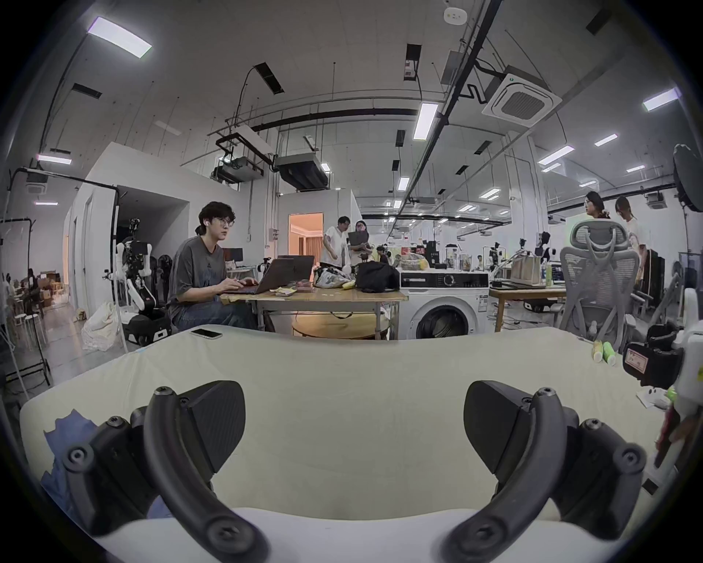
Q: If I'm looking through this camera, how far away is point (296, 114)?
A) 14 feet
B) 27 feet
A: A
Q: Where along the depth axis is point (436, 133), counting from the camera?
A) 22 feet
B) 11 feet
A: B
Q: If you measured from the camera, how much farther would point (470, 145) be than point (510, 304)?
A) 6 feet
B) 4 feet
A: A
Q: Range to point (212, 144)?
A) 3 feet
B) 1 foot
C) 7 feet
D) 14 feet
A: D
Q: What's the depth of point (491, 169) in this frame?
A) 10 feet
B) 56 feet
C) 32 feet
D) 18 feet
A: D
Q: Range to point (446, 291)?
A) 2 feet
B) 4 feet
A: B
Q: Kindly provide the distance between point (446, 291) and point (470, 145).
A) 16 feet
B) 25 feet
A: B
